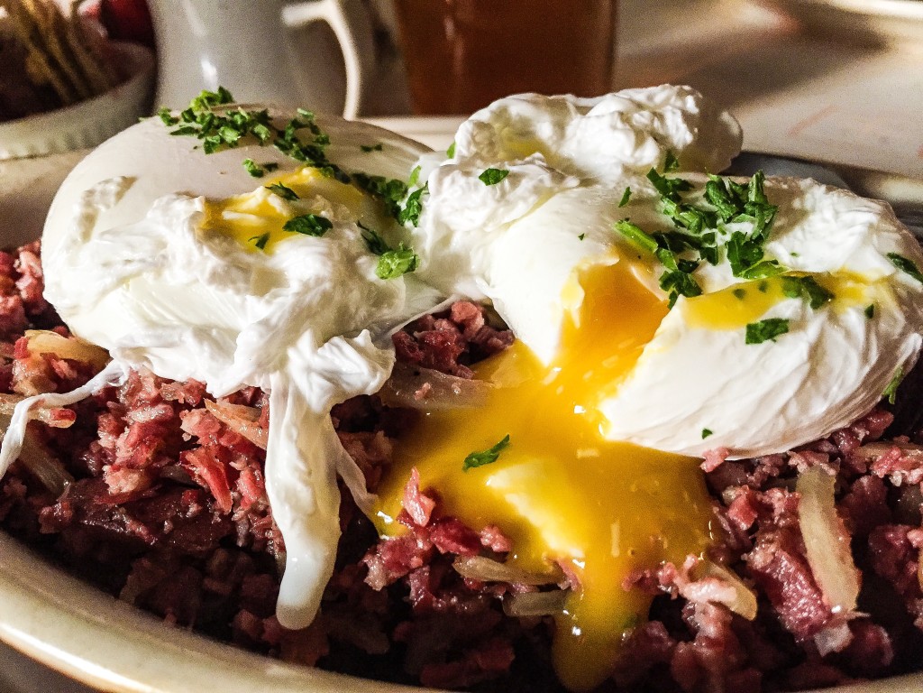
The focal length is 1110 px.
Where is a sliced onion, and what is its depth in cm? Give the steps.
Position in the image: (826, 540)
Edge pixels: (808, 469), (845, 612)
Size in pixels = √((845 − 808)² + (612 − 469)²) = 148 px
True size ≈ 2.3 cm
Depth = focal length × true size / size in pixels = 1110 × 2.3 / 148 = 17.2 cm
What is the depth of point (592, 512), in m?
0.173
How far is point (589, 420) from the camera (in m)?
0.181
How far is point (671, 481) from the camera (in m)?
0.182
